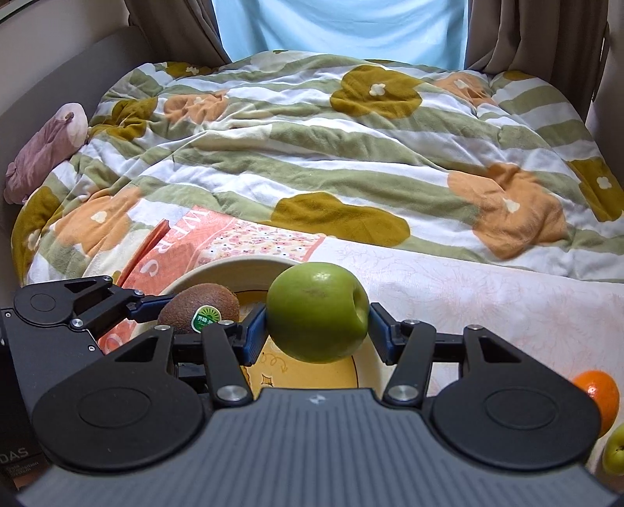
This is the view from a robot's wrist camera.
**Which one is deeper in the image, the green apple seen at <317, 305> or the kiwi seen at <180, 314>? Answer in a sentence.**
From the camera's viewpoint, the farther of the kiwi seen at <180, 314> and the green apple seen at <317, 305> is the kiwi.

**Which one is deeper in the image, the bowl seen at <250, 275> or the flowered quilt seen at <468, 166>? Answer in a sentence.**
From the camera's viewpoint, the farther of the flowered quilt seen at <468, 166> and the bowl seen at <250, 275> is the flowered quilt.

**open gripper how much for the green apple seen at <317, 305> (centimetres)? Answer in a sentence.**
The width across the green apple seen at <317, 305> works out to 4.5 cm.

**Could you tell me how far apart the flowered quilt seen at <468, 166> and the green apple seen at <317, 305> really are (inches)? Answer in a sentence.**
The distance separating the flowered quilt seen at <468, 166> and the green apple seen at <317, 305> is roughly 23.4 in.

